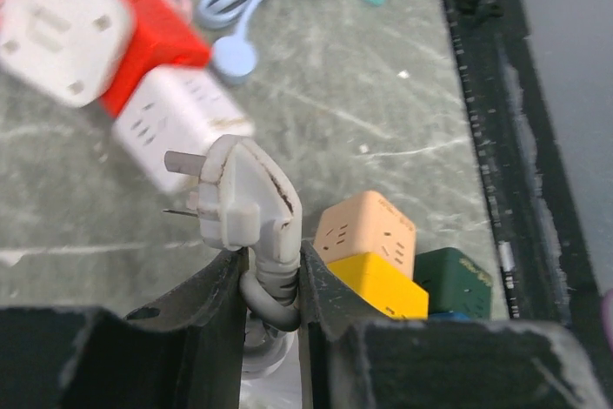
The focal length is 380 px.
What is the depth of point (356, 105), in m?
0.373
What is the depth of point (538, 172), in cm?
41.9
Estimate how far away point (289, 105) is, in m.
0.350
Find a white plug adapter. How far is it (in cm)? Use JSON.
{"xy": [180, 112], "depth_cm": 21.3}
